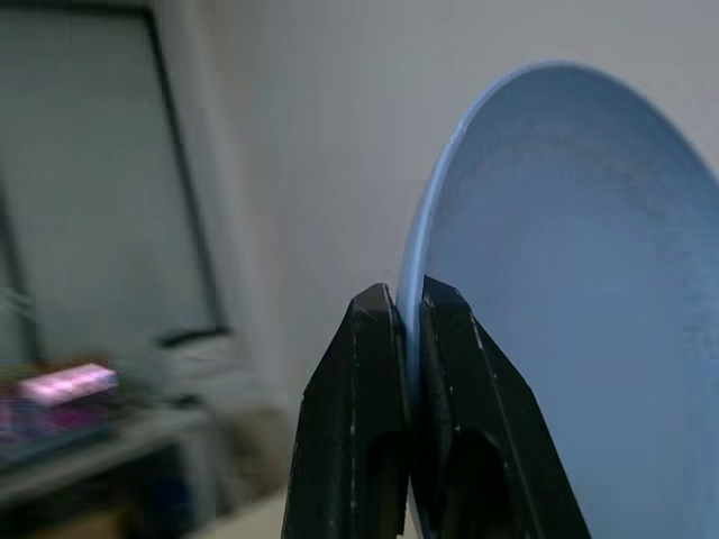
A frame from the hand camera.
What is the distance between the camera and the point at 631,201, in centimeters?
The point at 631,201 is at a depth of 17.2 centimeters.

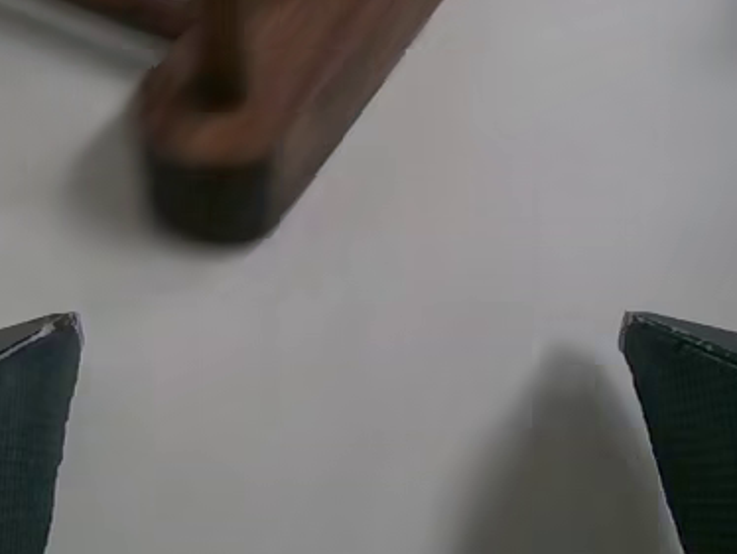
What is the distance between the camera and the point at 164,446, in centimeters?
The point at 164,446 is at a depth of 9.5 centimeters.

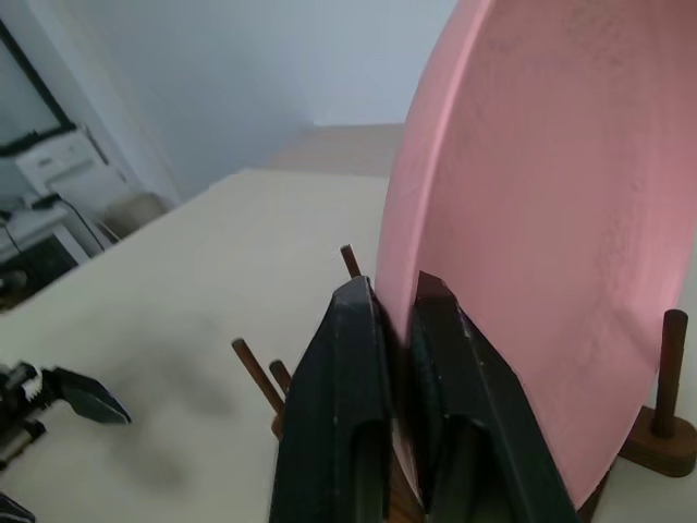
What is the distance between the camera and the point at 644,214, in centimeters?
The point at 644,214 is at a depth of 19.0 centimeters.

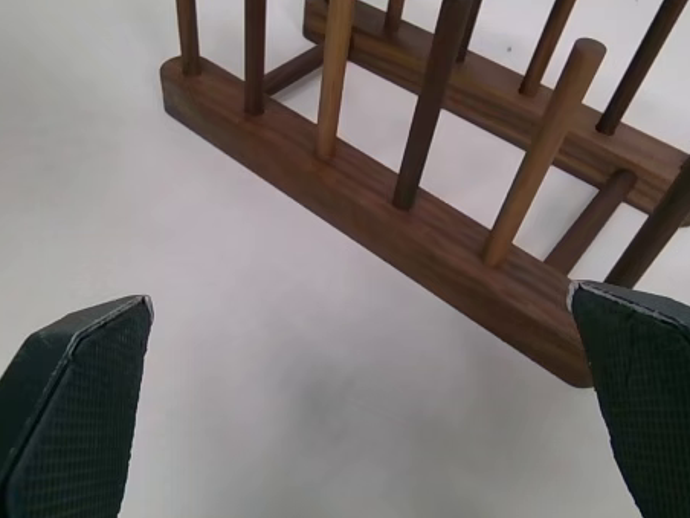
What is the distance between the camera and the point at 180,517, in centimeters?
The point at 180,517 is at a depth of 15.4 centimeters.

